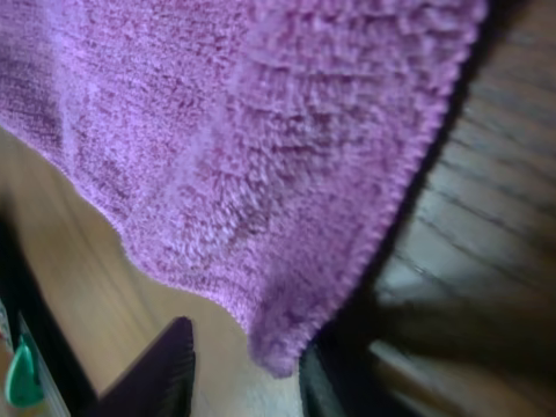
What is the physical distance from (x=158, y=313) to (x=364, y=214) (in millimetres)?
114

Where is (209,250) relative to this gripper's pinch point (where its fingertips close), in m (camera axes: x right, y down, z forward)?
(-0.010, -0.023, 0.006)

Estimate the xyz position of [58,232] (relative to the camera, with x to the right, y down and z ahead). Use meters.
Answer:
(-0.141, 0.015, 0.228)

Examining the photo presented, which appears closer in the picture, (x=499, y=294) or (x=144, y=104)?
(x=499, y=294)

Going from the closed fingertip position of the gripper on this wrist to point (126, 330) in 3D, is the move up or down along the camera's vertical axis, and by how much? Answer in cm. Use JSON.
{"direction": "down", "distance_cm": 2.8}

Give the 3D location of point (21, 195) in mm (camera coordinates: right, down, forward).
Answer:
(-201, -10, 276)

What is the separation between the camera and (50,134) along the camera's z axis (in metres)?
0.169

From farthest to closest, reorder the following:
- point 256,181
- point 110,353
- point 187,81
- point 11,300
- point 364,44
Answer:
point 11,300, point 110,353, point 187,81, point 256,181, point 364,44

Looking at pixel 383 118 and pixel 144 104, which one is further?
pixel 144 104

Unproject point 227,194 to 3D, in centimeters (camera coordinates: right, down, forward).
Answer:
(-1.2, -0.3, 8.7)

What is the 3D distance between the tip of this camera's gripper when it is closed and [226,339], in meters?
0.032

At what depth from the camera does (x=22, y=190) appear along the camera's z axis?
27.3cm

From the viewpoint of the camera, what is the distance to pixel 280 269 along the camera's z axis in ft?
0.302

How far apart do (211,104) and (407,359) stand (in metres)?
0.075

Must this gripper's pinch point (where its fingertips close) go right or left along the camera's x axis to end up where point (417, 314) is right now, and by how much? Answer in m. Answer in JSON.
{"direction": "right", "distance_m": 0.036}

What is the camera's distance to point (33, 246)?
288 mm

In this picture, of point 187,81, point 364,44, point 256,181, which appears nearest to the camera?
point 364,44

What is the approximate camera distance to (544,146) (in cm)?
5.7

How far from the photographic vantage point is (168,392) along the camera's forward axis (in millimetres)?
65

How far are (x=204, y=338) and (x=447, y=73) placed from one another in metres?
0.113

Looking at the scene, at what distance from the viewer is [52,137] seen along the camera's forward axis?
0.553 ft

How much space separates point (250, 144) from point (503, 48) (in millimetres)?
45

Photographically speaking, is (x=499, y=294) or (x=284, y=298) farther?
(x=284, y=298)

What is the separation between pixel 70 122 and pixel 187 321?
12.0 cm

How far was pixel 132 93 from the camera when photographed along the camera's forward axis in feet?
0.401

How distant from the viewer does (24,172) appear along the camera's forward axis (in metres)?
0.256

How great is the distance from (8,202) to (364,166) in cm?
35.6
